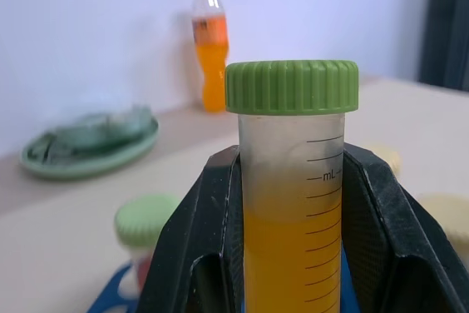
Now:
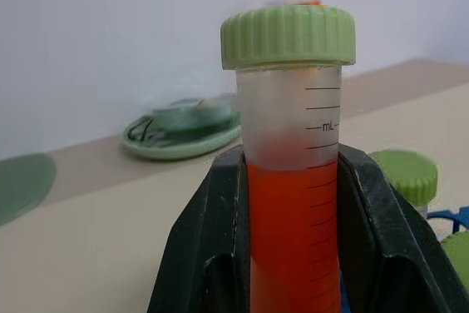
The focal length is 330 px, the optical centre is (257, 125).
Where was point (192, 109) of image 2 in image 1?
[100, 125]
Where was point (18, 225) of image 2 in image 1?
out of view
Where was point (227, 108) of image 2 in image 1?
[136, 122]
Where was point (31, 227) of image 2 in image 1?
out of view
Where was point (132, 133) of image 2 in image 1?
[33, 152]
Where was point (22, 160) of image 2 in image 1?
out of view
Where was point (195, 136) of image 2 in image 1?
[104, 152]
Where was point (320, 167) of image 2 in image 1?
moved
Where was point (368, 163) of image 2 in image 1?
on the gripper
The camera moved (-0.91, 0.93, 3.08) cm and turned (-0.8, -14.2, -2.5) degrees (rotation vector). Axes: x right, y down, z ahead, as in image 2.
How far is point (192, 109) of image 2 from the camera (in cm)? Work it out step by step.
Same point in image 1: (100, 125)
Lens distortion: small
With the camera's turn undone = (100, 125) rotated by (0.8, 14.2, 2.5) degrees = (192, 116)
Disparity in y = 116 - 109 = 7 px, too small to triangulate
Depth ≈ 46.8 cm
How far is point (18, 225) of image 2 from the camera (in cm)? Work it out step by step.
Same point in image 1: out of view, so can't triangulate
Depth ≈ 35.7 cm
